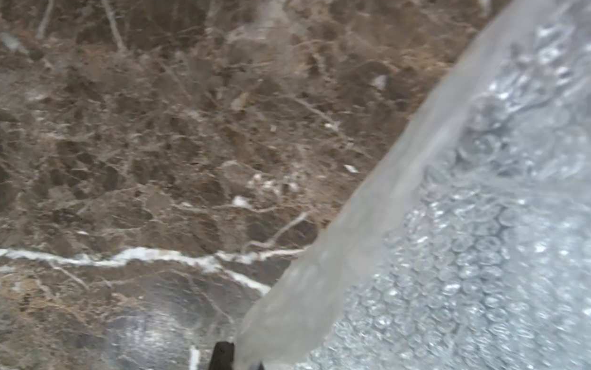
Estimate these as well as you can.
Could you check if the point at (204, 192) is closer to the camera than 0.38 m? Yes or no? Yes
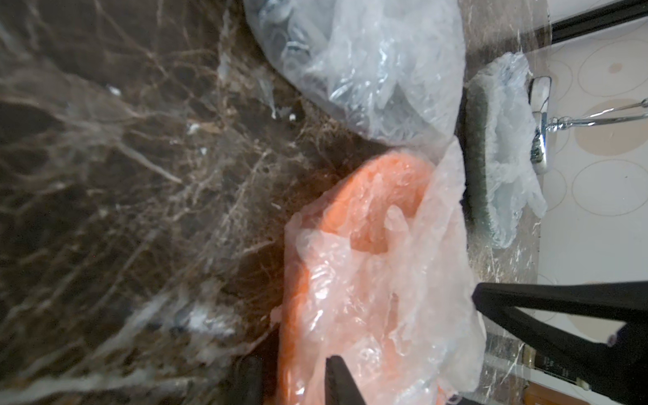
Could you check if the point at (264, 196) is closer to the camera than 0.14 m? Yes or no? Yes
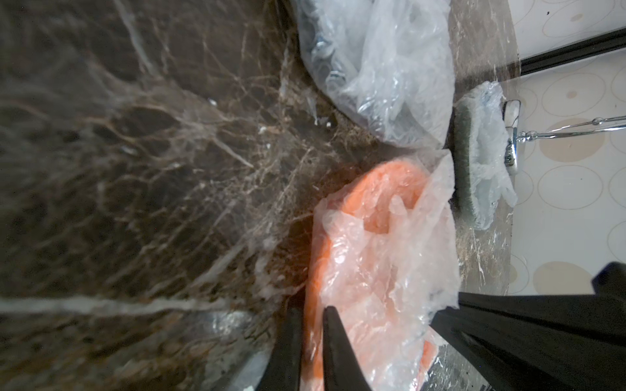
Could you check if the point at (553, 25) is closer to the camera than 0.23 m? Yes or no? No
